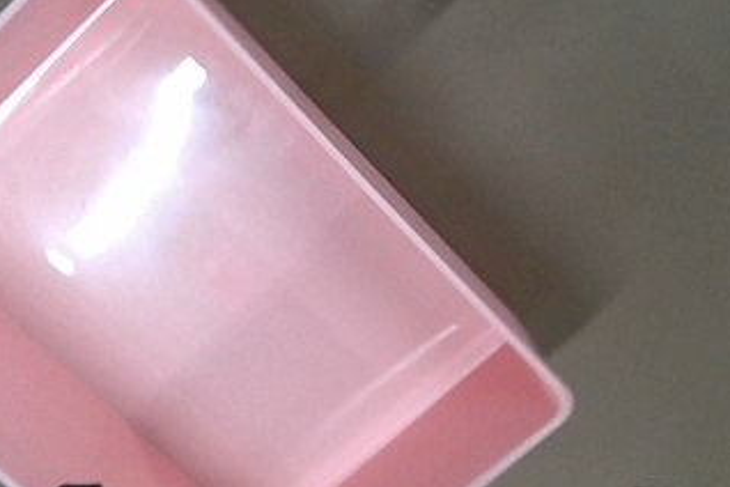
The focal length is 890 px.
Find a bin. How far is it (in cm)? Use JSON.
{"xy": [47, 359], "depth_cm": 52.8}
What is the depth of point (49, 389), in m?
0.513
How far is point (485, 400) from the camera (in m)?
0.507
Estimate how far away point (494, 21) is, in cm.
49.8
